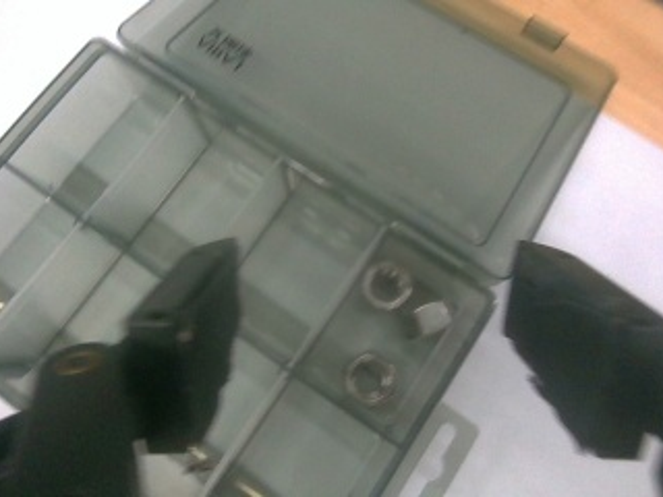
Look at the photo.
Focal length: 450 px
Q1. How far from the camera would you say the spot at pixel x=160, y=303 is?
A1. 74 millimetres

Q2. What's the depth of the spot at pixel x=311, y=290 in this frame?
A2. 203 millimetres

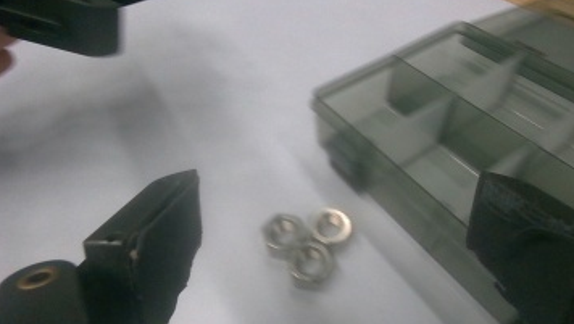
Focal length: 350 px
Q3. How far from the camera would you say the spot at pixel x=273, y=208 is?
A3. 202 millimetres

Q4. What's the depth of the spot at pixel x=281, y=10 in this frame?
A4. 352 millimetres

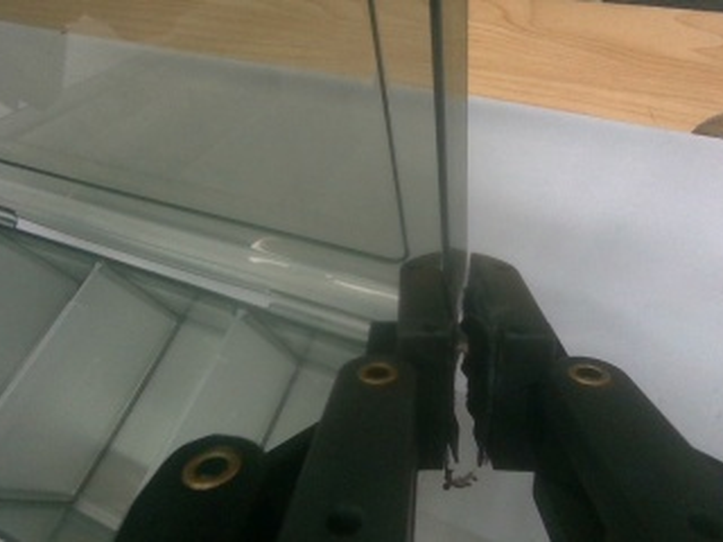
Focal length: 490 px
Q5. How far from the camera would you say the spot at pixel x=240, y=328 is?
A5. 122 millimetres

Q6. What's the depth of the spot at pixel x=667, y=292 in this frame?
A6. 140 millimetres

